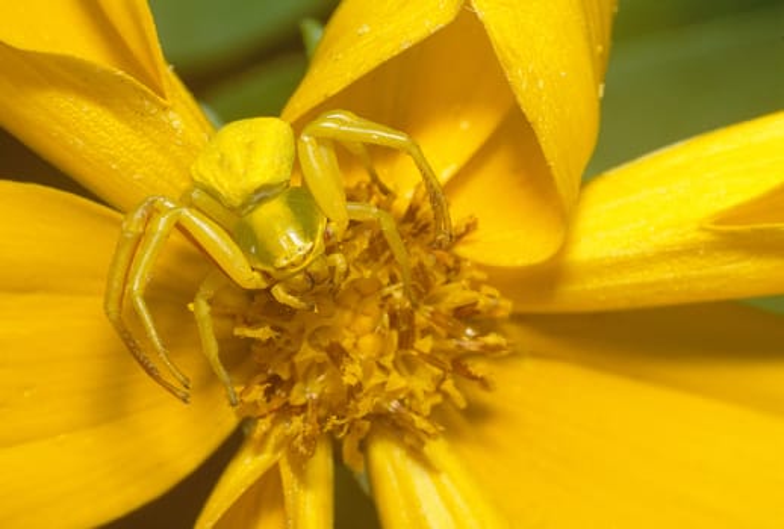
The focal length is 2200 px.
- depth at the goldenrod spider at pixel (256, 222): 104mm
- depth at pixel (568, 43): 105mm
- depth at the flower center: 111mm
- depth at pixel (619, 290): 111mm
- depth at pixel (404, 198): 114mm
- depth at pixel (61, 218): 106mm
